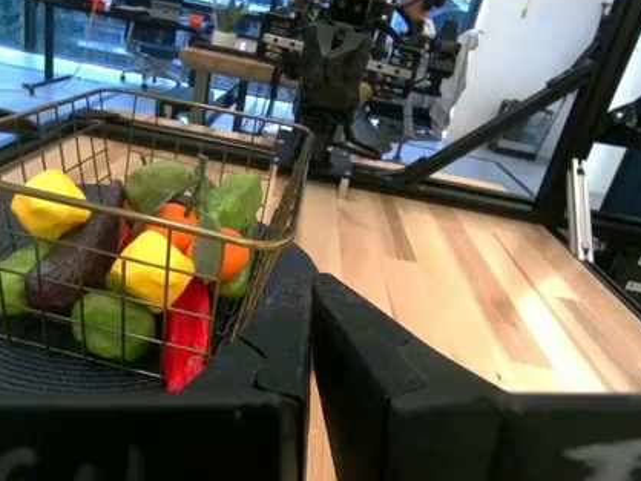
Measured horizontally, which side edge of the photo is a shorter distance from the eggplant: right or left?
Left
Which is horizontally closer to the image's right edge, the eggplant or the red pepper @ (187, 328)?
The red pepper
